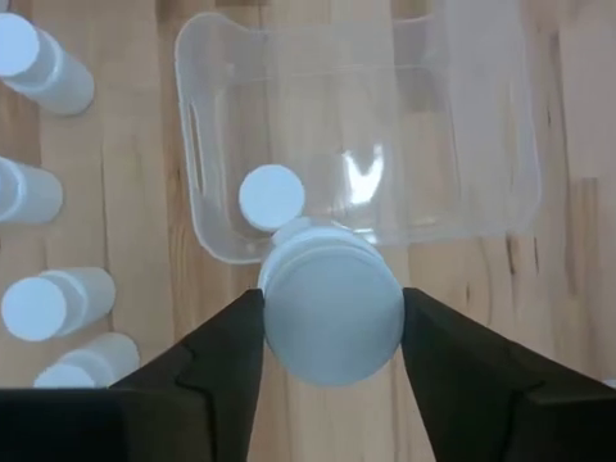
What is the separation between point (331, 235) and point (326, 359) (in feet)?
0.11

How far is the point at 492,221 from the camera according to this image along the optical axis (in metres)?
0.32

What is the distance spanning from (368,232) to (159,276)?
15.6cm

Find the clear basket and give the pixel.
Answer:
[484,122]

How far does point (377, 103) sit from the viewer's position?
31.6 centimetres

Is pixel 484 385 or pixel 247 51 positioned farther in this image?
pixel 247 51

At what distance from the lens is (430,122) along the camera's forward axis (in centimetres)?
31.9

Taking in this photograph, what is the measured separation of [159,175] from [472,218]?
235mm

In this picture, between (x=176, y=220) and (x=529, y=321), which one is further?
(x=529, y=321)

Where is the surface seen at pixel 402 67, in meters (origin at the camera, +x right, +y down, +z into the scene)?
(0.070, -0.123, 0.318)

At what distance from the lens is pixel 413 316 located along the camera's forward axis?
94mm

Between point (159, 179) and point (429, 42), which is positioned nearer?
point (159, 179)

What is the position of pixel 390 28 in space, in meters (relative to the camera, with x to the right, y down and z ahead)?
(0.062, -0.152, 0.318)

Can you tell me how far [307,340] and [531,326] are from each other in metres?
0.28

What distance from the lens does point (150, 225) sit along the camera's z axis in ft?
0.98

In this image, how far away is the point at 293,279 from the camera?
10.2 cm

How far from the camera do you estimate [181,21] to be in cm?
30.3

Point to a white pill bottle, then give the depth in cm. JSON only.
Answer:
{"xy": [331, 306], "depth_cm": 10.2}

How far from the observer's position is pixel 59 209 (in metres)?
0.29
